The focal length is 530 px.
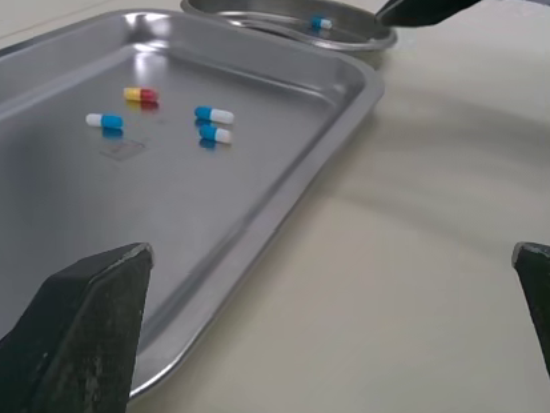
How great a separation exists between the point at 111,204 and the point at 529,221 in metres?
0.206

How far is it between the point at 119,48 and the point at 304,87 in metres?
0.139

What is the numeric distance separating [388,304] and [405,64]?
0.269 m

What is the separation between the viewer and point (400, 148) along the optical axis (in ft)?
1.017

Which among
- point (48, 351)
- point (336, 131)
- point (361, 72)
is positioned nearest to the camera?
point (48, 351)

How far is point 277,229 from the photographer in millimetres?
208

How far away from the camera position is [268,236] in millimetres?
203

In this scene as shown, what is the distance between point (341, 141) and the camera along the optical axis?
10.65 inches

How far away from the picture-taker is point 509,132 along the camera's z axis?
0.344 meters

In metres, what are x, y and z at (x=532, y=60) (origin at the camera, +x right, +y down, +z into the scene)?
(0.232, -0.132, 0.466)

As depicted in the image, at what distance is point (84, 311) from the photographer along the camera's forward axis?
0.071m

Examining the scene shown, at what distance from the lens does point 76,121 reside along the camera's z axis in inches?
12.02

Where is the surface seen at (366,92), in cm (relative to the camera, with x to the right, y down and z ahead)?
(5.6, -6.9, 31.9)

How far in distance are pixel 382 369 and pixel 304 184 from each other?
0.086 m

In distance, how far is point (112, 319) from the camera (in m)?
0.081

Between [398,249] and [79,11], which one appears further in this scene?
[79,11]

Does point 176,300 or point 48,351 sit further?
point 176,300

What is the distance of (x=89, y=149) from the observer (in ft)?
0.922

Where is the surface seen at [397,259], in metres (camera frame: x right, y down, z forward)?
(0.054, 0.023, 0.231)

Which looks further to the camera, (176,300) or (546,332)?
(176,300)

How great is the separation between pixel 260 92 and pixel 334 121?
0.218 ft

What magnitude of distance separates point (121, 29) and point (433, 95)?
23.2cm

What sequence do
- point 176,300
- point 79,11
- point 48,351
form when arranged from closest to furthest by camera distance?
point 48,351
point 176,300
point 79,11
